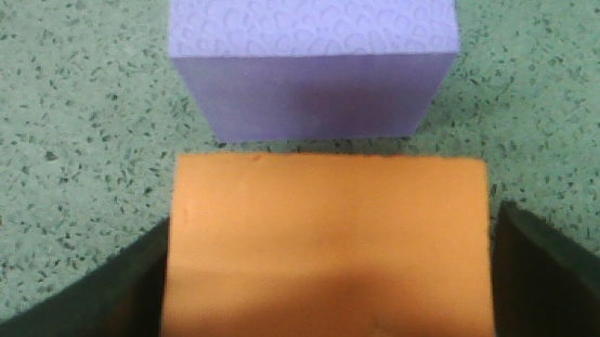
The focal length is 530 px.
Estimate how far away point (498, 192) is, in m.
0.161
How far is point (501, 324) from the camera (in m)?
0.109
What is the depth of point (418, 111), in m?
0.144
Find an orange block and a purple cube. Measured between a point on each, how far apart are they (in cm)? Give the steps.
Orange block: pixel (328, 283), depth ≈ 9.0 cm
Purple cube: pixel (314, 30), depth ≈ 11.0 cm
Gap in the image plane ≈ 4.6 cm
Depth gap = 11.0 − 9.0 = 2.0 cm
Distance = √(gap in the image plane² + depth gap²) = √(4.6² + 2.0²) = 5.0 cm
